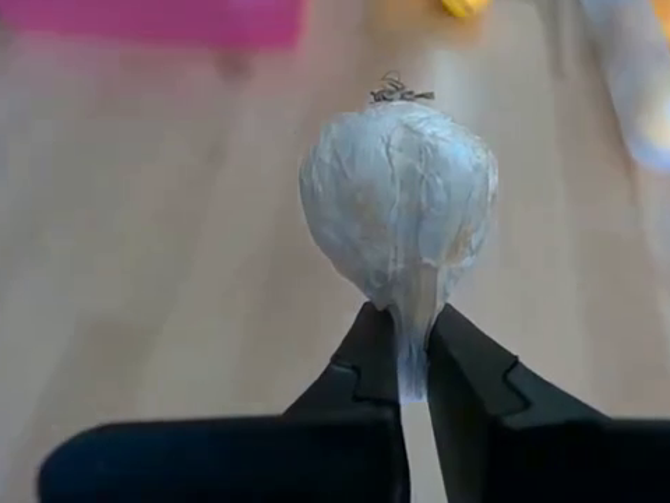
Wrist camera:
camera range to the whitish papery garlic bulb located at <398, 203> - 8 cm
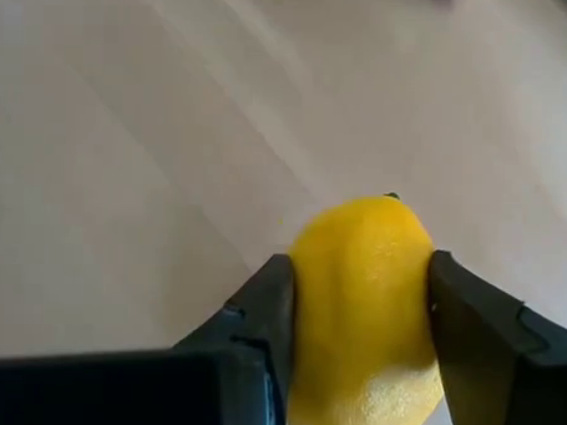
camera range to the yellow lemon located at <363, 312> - 9 cm
